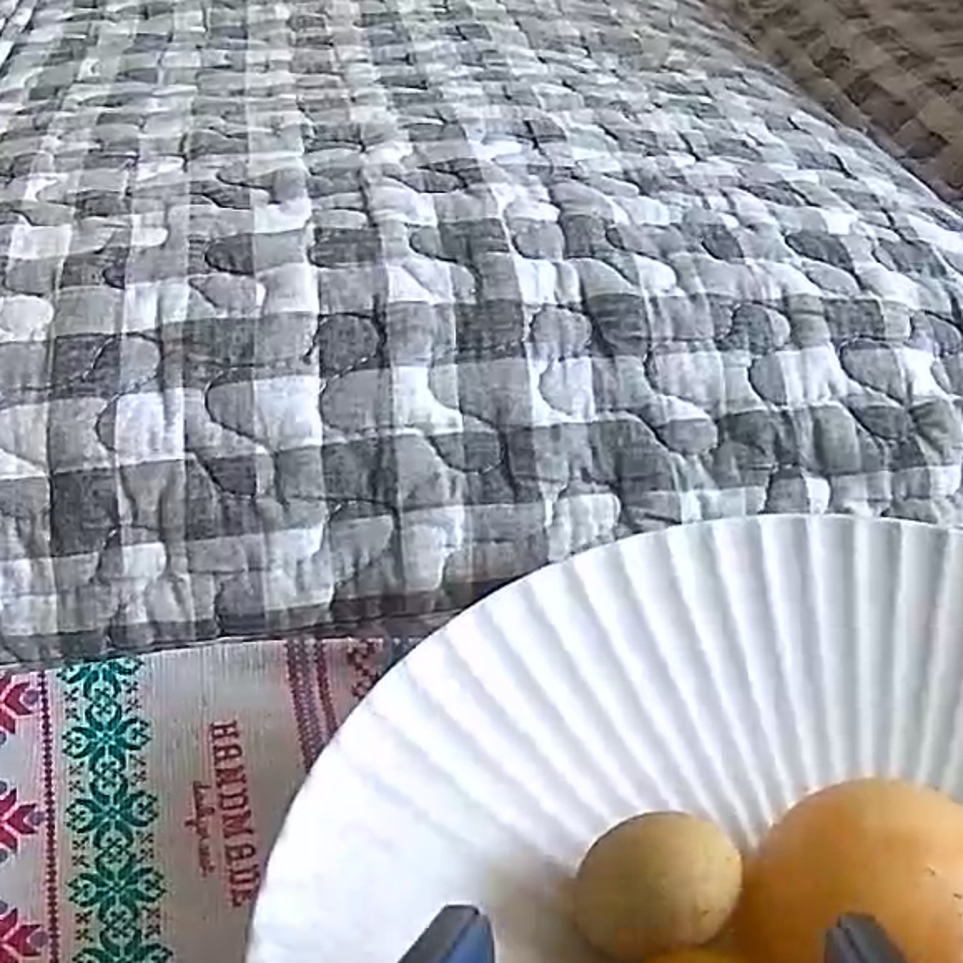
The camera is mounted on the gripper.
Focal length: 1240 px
### The small tan round fruit at (662, 880) sits toward which compass direction, west or east, if this photo was taken with the camera level and looking north?
east

### Which of the image's two halves, left or right, should you print if you want the small tan round fruit at (662, 880) out of the print?
left

